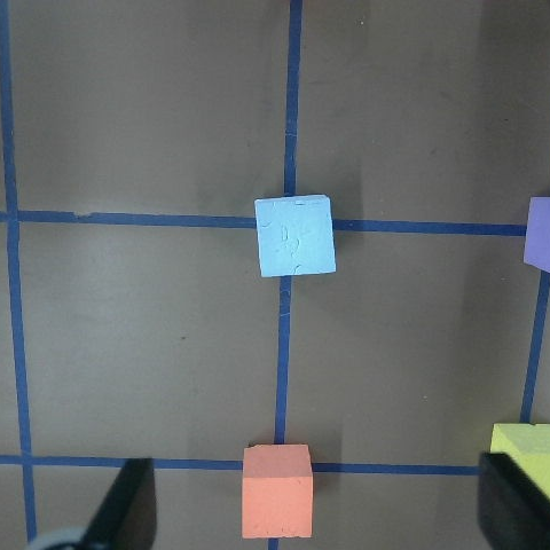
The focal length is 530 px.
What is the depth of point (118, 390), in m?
0.505
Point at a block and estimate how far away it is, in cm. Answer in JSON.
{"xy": [277, 470], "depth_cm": 47.5}
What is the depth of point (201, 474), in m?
0.524
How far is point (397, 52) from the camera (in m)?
0.447
